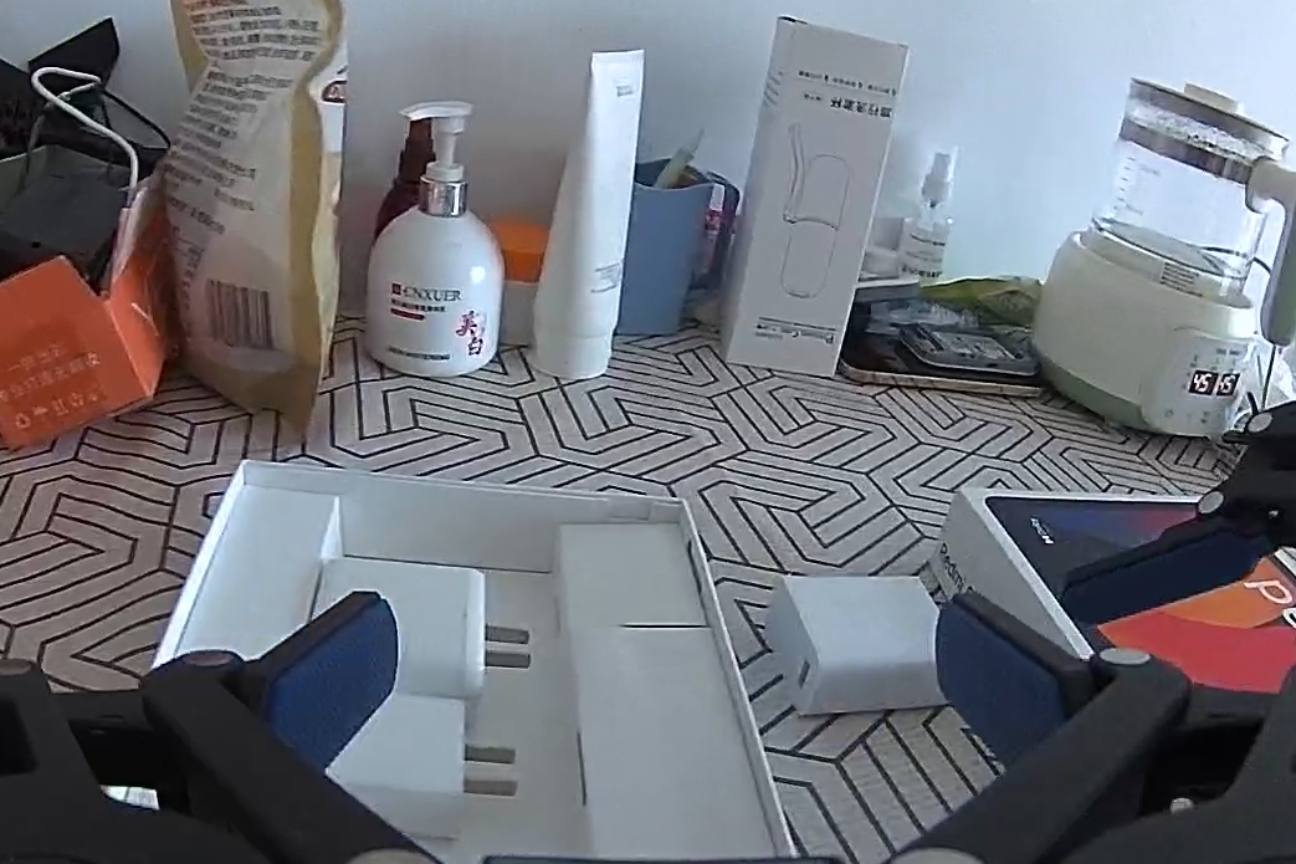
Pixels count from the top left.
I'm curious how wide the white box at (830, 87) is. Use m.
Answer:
0.079
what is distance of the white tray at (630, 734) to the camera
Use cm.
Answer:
25.0
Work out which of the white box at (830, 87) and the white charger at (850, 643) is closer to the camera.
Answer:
white charger
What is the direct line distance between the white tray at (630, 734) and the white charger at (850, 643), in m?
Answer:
0.095
